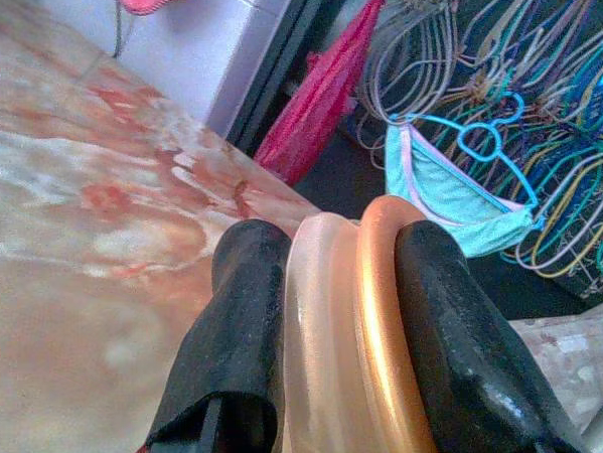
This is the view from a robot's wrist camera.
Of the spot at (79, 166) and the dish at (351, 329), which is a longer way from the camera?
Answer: The spot at (79, 166)
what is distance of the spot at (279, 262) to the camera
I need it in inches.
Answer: 3.4 in
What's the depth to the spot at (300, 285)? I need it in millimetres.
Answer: 81 mm
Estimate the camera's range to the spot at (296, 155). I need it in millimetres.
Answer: 642 mm
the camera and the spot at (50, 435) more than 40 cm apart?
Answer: No
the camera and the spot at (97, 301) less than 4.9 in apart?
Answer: No
